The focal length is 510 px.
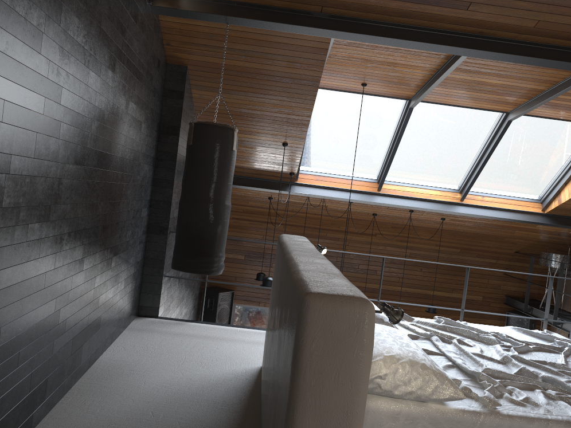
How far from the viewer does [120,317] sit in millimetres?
4493

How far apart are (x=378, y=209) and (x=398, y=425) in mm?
6592

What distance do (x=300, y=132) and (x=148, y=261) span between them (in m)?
2.43

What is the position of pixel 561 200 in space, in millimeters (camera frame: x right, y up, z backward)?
(4090, 204, -7556)

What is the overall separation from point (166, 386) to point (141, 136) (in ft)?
7.00

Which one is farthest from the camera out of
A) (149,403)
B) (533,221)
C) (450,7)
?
(533,221)

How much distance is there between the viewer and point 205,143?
417 cm

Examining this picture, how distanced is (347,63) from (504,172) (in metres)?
3.44

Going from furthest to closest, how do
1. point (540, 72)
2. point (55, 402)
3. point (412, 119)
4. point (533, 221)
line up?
point (533, 221) → point (412, 119) → point (540, 72) → point (55, 402)

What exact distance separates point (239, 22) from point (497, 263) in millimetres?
7893

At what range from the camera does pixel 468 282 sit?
33.4 feet

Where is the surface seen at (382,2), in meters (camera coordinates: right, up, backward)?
(0.79, 1.73, -4.15)

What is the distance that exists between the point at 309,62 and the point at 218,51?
2.92 ft

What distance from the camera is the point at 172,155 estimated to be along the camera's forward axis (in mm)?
5248

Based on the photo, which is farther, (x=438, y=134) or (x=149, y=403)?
(x=438, y=134)

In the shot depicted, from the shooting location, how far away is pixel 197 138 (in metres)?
4.19

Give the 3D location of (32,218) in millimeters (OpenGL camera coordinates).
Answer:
(-1190, -19, -2383)

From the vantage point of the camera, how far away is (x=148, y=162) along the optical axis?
4.89 m

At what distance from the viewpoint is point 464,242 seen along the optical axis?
9.63m

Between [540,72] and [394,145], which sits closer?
[540,72]

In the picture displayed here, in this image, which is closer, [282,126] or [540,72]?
[540,72]

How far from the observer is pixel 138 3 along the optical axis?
12.5 feet

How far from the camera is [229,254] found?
995cm
